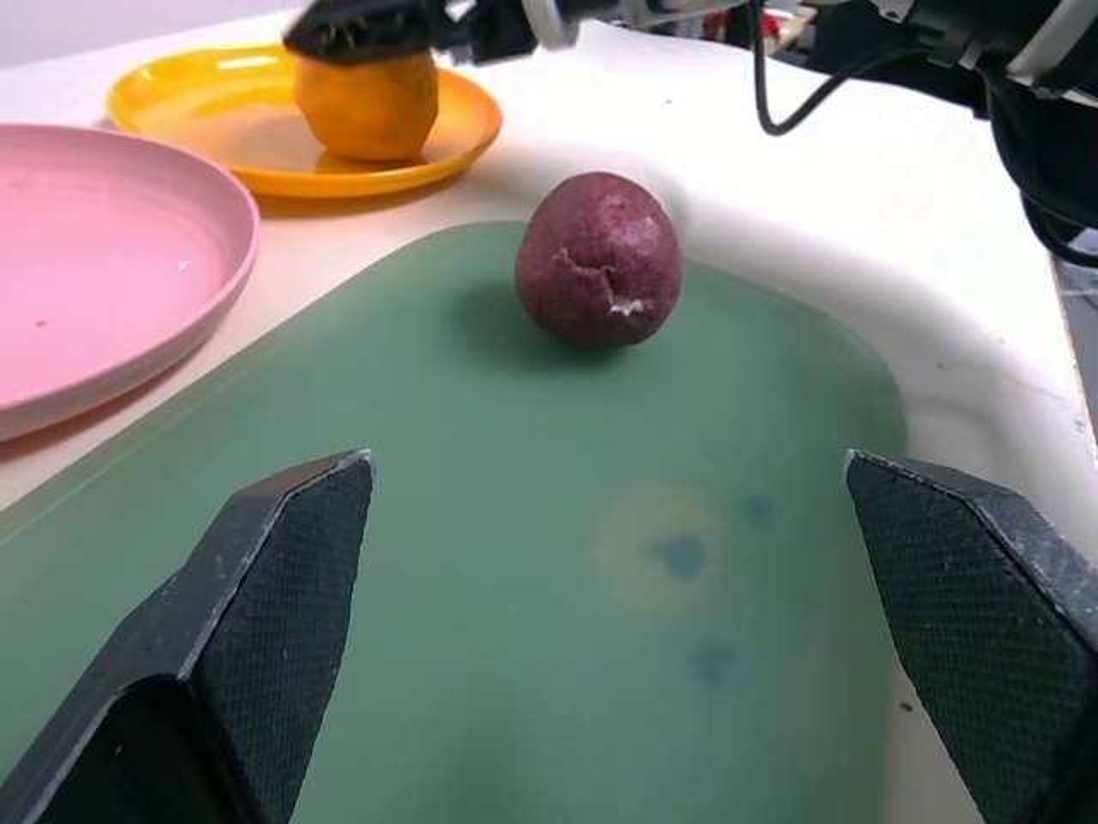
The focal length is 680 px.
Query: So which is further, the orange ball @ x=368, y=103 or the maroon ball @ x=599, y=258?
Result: the orange ball
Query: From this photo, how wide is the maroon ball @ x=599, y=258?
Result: 5.7 cm
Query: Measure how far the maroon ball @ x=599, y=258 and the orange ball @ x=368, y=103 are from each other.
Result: 17.4 cm
